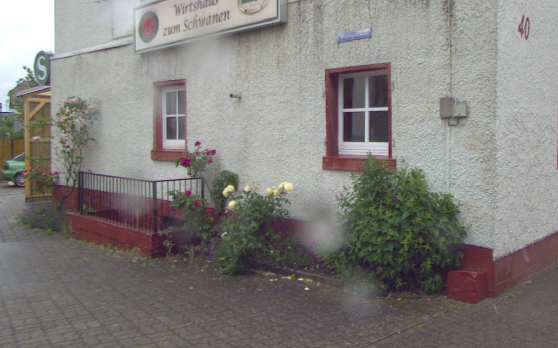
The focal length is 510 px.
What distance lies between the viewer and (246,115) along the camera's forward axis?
7.21 meters

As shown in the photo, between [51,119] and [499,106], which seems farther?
[51,119]

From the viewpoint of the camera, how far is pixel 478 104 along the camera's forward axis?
5.03m

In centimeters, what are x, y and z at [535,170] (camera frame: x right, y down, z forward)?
(278, -4, 564)

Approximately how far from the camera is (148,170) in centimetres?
906

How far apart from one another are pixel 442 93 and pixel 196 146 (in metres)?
3.82

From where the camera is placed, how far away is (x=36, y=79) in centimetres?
1194

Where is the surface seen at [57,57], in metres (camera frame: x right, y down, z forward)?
(-5.02, -2.54, 11.26)

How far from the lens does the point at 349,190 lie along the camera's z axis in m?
6.09

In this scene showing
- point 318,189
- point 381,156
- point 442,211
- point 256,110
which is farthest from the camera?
point 256,110

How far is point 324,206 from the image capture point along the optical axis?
20.8 feet

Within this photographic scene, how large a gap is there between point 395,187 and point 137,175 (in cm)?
542

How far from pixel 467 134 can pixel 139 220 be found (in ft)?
20.6

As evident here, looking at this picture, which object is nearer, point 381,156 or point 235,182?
point 381,156

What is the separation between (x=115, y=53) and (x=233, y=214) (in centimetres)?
510

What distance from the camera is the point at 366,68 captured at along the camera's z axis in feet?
19.4

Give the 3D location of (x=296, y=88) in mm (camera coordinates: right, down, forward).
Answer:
(229, -1056, 6517)

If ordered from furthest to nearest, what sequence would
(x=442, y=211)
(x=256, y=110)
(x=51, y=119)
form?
(x=51, y=119) → (x=256, y=110) → (x=442, y=211)

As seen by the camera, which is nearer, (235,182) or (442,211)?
(442,211)

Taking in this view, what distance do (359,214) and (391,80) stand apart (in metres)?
1.45

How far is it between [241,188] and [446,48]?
3.44 meters

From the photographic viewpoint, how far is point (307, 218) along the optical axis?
6557mm

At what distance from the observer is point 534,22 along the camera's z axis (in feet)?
17.9
